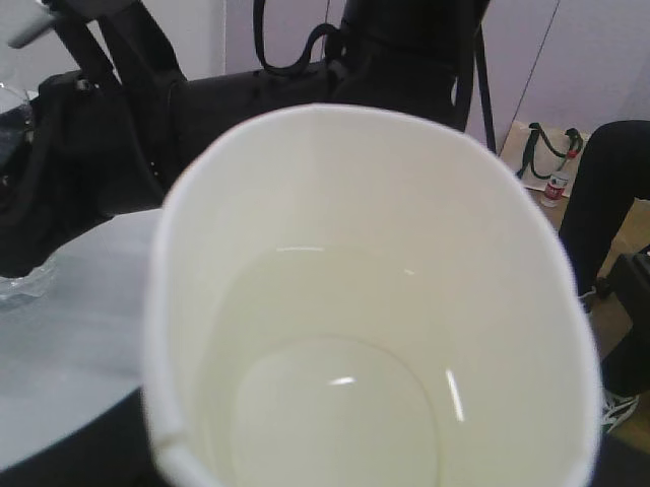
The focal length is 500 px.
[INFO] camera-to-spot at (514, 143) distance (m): 1.87
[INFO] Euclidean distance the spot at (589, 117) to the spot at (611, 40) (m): 0.27
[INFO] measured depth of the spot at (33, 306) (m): 0.28
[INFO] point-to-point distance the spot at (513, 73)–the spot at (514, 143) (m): 0.26
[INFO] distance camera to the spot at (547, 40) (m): 1.70
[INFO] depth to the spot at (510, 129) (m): 1.86
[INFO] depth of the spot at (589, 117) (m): 1.83
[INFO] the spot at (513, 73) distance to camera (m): 1.76
